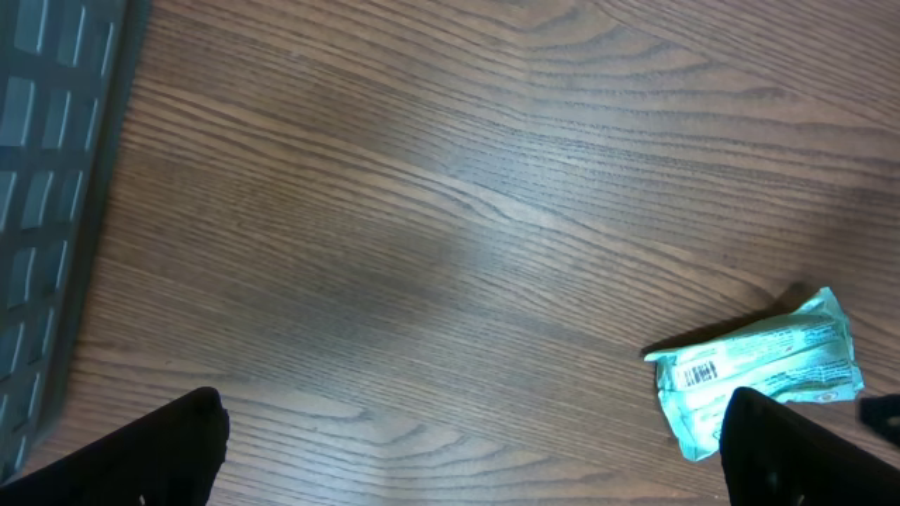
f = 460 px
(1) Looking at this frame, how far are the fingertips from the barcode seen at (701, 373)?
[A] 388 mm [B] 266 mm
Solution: [B]
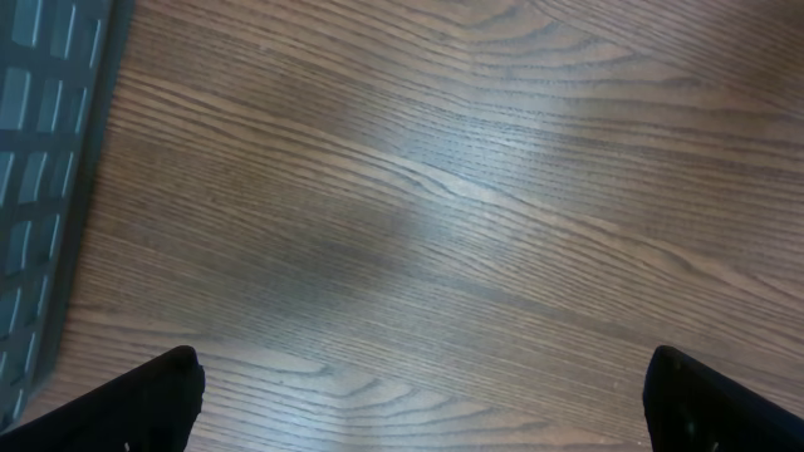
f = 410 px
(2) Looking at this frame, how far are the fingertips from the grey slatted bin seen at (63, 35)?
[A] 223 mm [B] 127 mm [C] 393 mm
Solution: [A]
